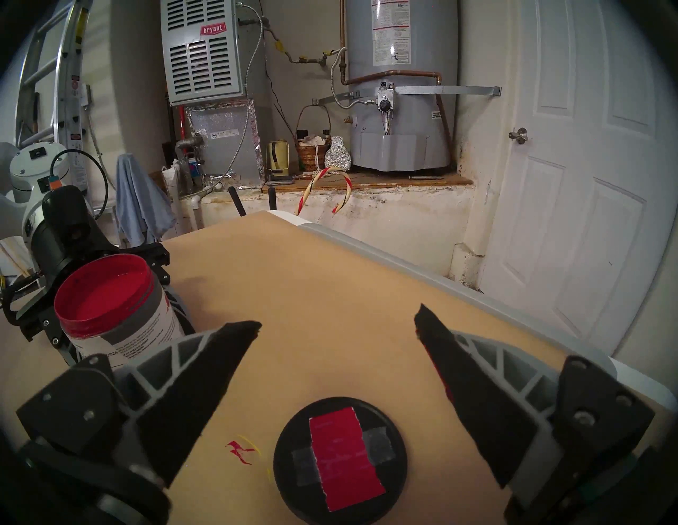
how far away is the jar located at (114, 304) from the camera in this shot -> 12.7 cm
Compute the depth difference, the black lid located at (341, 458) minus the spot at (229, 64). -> -87.2 cm
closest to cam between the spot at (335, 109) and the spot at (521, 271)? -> the spot at (521, 271)
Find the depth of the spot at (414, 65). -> 114.5 cm
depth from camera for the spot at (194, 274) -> 29.9 cm
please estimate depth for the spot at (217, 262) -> 32.0 cm
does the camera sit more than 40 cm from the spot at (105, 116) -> yes
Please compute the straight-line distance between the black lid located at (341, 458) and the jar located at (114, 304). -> 15.1 cm
